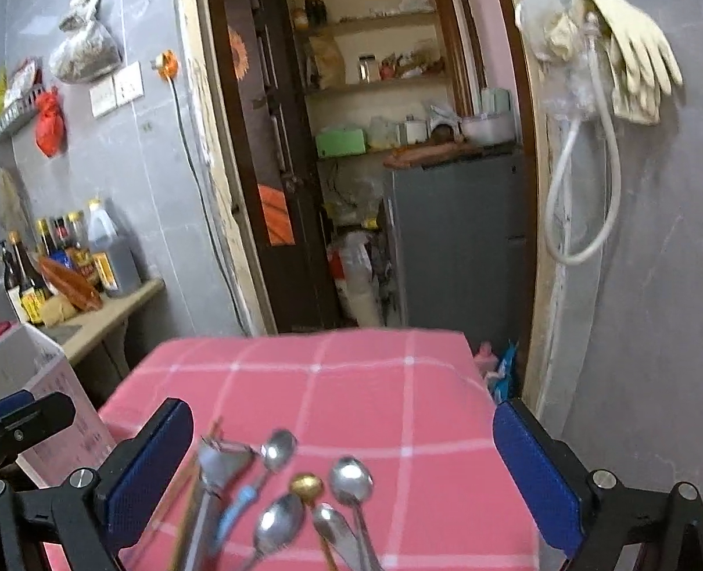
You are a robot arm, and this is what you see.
Which one is less deep in the scene, point (226,249) or point (294,545)?
(1) point (294,545)
(2) point (226,249)
Answer:
1
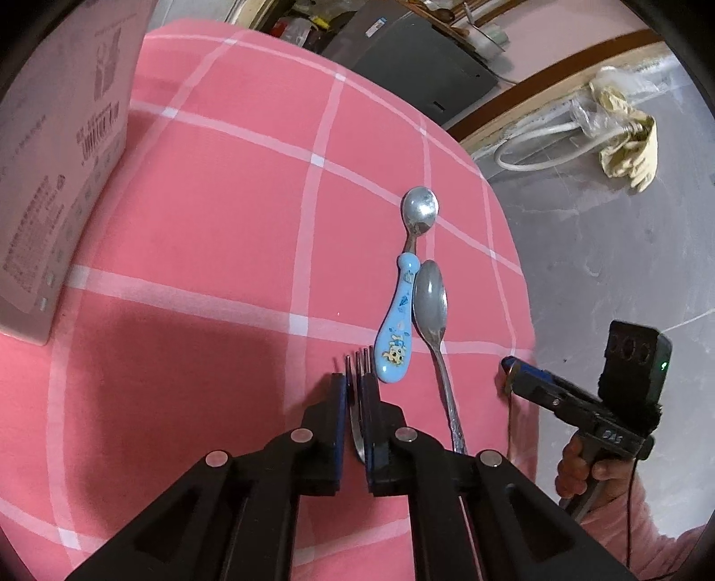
Which one is less deep in the scene, point (483,192) or point (401,87)?
(1) point (483,192)
(2) point (401,87)
Answer:
1
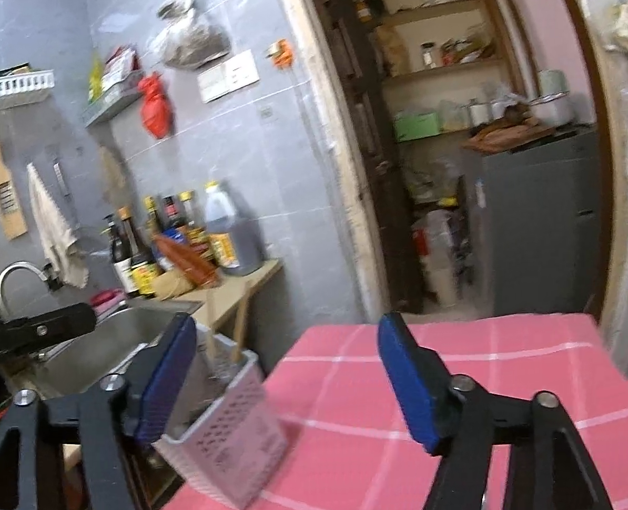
Which one is less deep in the scene, point (68,134) or point (7,233)?
(1) point (68,134)
(2) point (7,233)
Answer:
2
